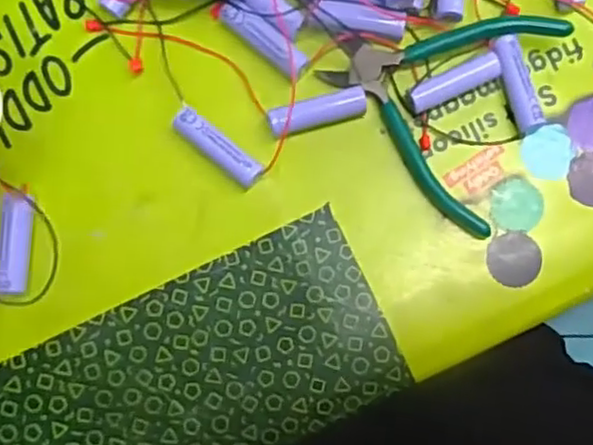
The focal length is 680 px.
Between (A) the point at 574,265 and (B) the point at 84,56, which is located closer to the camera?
(A) the point at 574,265

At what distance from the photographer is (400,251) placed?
0.35 meters

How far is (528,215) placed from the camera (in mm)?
345

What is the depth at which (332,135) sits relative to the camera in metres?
0.36

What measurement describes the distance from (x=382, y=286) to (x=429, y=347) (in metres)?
0.04

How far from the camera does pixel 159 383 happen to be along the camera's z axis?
1.155 feet

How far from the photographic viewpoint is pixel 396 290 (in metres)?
0.35

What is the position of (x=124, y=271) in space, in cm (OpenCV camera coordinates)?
(-8.7, 2.6, 36.3)

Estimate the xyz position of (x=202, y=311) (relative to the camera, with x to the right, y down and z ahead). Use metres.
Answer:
(-0.047, 0.047, 0.356)

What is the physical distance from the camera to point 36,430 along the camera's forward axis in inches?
14.01

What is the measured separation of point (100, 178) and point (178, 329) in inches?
3.45

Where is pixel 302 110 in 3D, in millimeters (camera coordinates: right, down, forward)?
(4, -55, 345)

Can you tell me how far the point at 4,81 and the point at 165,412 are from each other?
18.6 centimetres

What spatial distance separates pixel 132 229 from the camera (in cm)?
36.5

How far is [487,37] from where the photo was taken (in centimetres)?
35.2

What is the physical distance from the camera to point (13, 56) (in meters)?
0.38

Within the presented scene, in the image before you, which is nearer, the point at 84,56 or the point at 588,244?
the point at 588,244

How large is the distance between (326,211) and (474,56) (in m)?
0.11

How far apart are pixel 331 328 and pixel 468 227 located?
8.8cm

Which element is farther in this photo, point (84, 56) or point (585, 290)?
point (84, 56)
